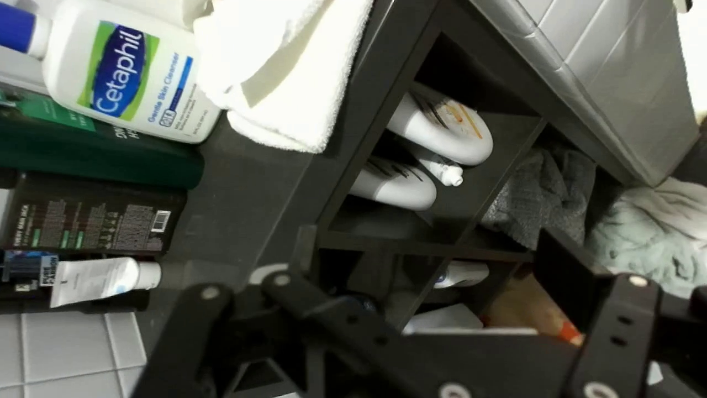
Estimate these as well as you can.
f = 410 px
| the dark green bottle located at (x=99, y=148) distance from lens | 335 millimeters. |
| the folded white towel located at (x=301, y=94) or the spot at pixel (x=373, y=238) in front | The folded white towel located at (x=301, y=94). |
| distance from camera to the spot at pixel (x=226, y=325) | 101 millimeters. |
| front-most of the spot at pixel (x=616, y=198), the spot at pixel (x=315, y=136) | The spot at pixel (x=315, y=136). |
| depth to the spot at pixel (x=657, y=276) | 851 millimeters. |
| the spot at pixel (x=330, y=240) depth (from camera) | 367 millimeters. |
| depth at the spot at pixel (x=393, y=367) | 75 millimeters. |
